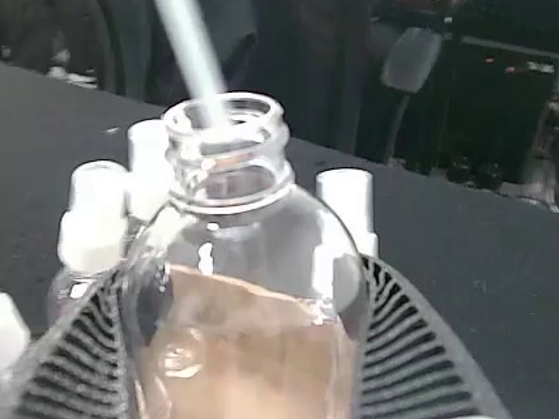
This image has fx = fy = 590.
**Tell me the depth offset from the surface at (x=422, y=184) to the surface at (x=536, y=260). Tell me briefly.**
Around -5.9 centimeters, I think.

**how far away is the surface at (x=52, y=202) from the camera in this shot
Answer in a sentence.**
I'd say 42.8 centimeters.

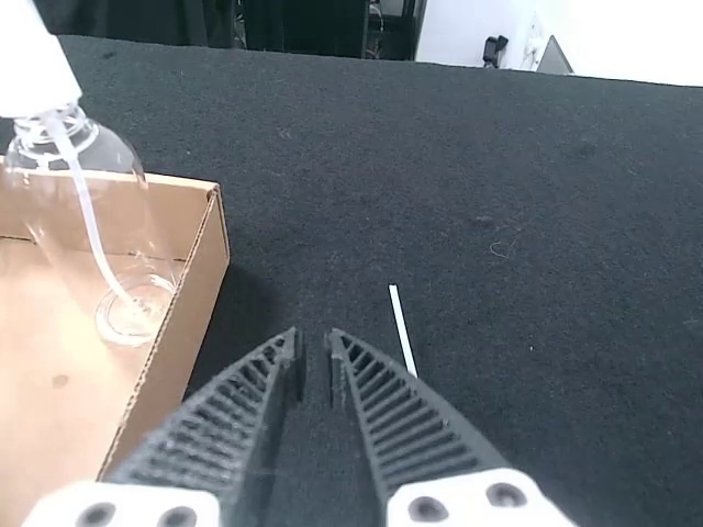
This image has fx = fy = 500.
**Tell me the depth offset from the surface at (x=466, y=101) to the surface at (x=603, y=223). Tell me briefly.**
Around -8.4 centimeters, I think.

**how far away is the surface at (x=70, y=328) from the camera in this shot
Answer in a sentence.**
I'd say 24.9 centimeters.

